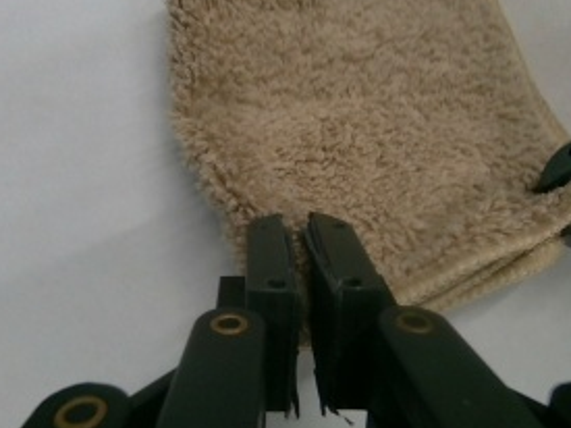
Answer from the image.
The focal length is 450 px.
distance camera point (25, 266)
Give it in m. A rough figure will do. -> 0.11 meters or so.
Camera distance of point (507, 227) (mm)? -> 112 millimeters.
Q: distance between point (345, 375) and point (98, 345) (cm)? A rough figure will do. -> 7 centimeters
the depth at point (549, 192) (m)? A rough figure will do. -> It's 0.12 meters away.
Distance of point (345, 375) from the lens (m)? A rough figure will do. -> Roughly 0.07 meters.
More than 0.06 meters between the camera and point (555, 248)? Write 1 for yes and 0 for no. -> 1
